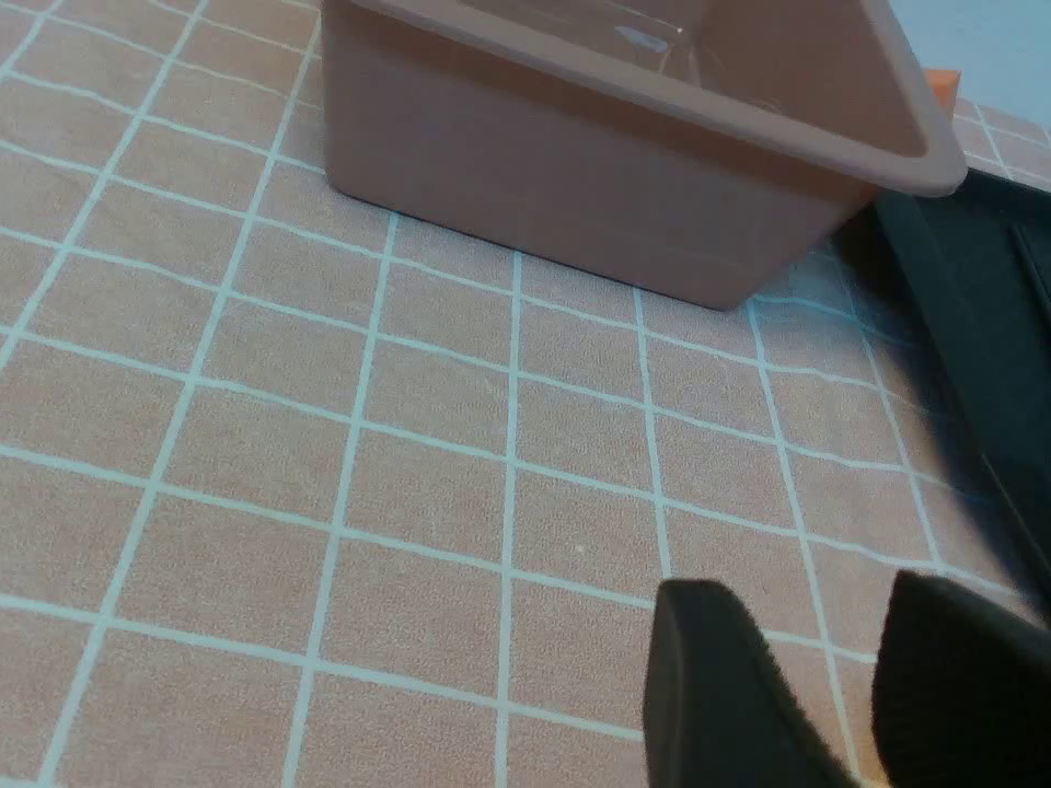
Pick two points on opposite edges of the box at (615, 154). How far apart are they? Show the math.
Actual size ≈ 20.7 cm
Opposite edges: (327, 154), (962, 154)
Size in the image = 962 - 327 = 635 px
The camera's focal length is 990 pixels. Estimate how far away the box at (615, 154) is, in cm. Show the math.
Depth = focal length × actual size / size in the image = 990 × 20.7 / 635 = 32.3 cm
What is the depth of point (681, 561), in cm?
28.6
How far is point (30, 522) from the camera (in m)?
0.235
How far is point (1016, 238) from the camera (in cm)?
49.0
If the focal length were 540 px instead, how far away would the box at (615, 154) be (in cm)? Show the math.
Depth = focal length × actual size / size in the image = 540 × 20.7 / 635 = 17.6 cm
